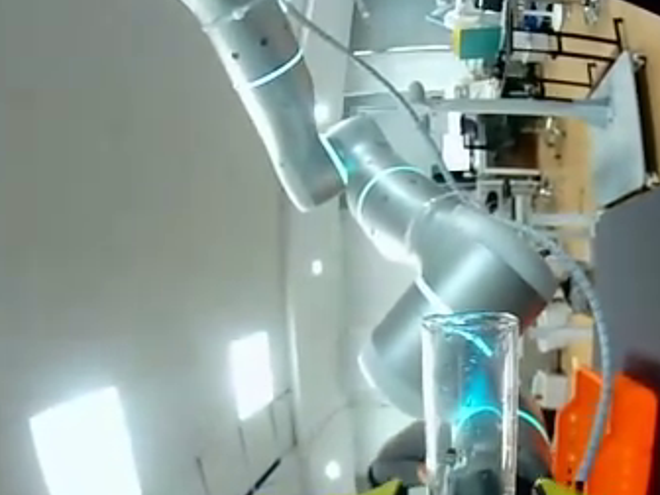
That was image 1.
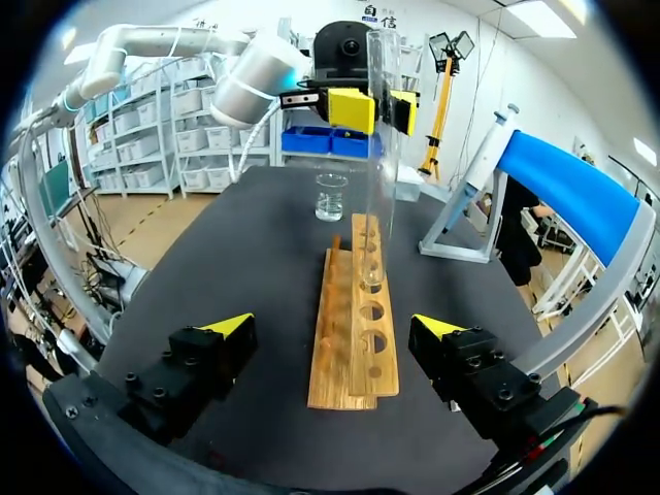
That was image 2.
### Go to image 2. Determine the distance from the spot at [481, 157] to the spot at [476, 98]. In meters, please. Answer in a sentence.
The distance from the spot at [481, 157] to the spot at [476, 98] is 2.51 m.

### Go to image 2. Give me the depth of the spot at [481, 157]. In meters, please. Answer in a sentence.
The spot at [481, 157] sits 0.23 m from the camera.

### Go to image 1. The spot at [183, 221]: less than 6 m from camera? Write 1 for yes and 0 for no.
1

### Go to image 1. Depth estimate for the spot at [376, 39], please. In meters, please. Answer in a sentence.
The spot at [376, 39] lies at roughly 5.79 m from the camera.

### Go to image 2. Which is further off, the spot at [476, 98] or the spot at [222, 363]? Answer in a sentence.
Seen from the camera, of the spot at [476, 98] and the spot at [222, 363] the further one is the spot at [476, 98].

